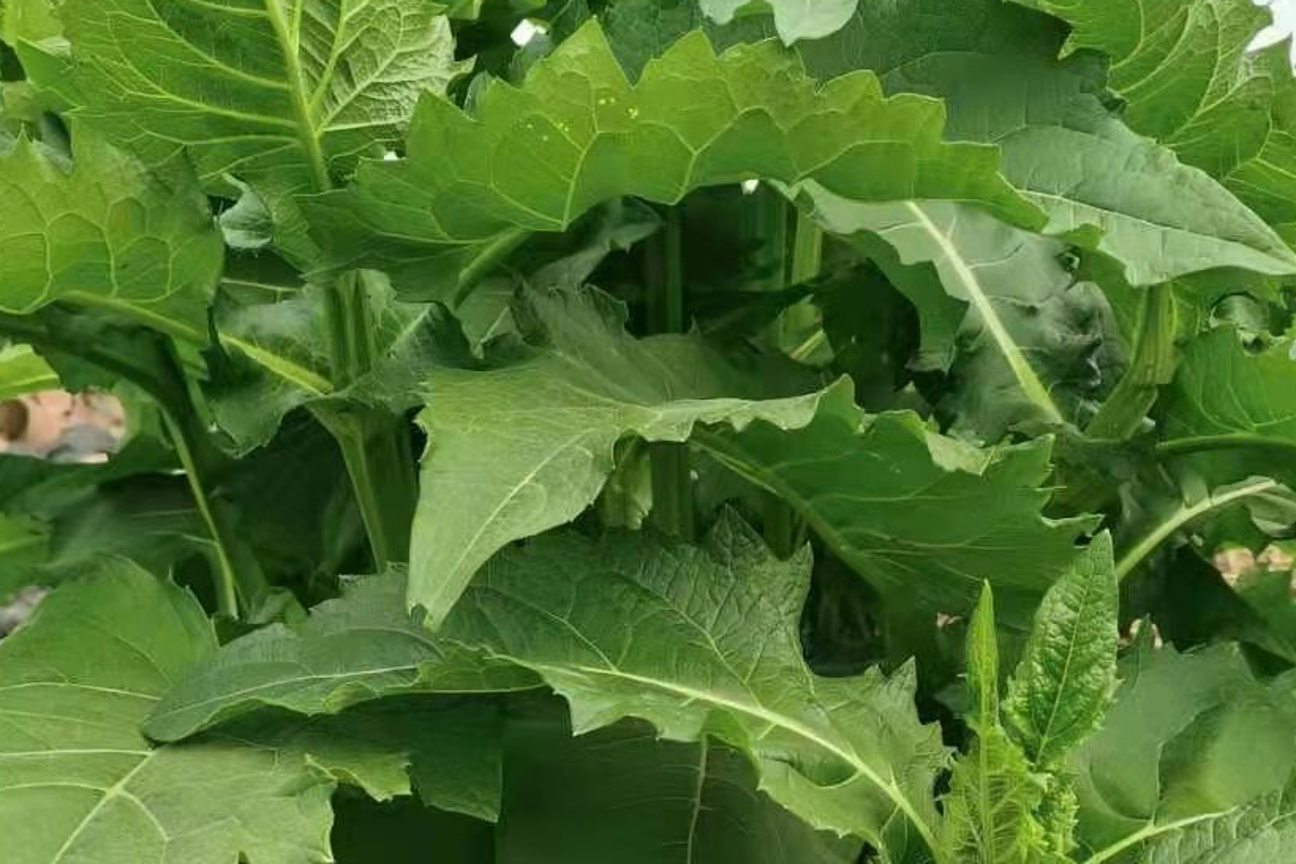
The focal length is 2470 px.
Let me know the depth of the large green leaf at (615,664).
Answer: 39.6 inches
